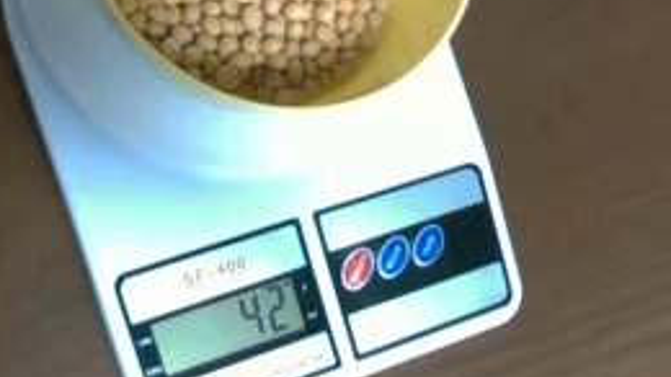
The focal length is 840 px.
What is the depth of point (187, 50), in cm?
25.9
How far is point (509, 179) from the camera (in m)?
0.338
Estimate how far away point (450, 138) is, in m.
0.309
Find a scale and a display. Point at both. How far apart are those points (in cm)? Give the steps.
Scale: at (295, 238), depth ≈ 29.4 cm
Display: at (254, 316), depth ≈ 29.1 cm
Offset across the image ≈ 3.1 cm
Depth offset = 29.4 - 29.1 = 0.3 cm
Straight-line distance = √(offset across the image² + depth offset²) = √(3.1² + 0.3²) = 3.1 cm
